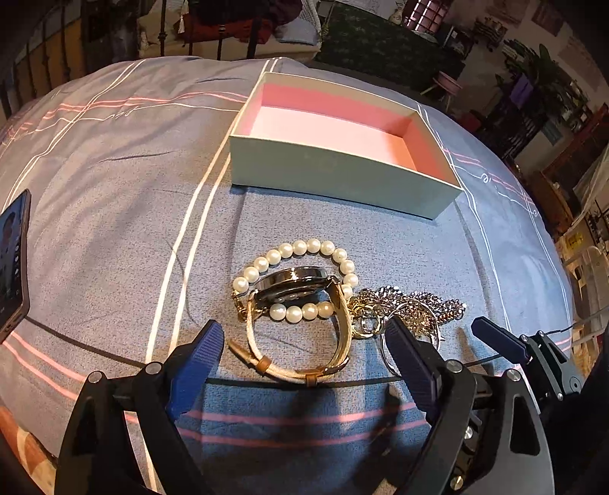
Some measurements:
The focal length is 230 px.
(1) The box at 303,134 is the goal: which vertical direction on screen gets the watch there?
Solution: Up.
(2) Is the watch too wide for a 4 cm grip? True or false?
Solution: True.
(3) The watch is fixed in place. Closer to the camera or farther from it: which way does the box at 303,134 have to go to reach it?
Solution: Closer.
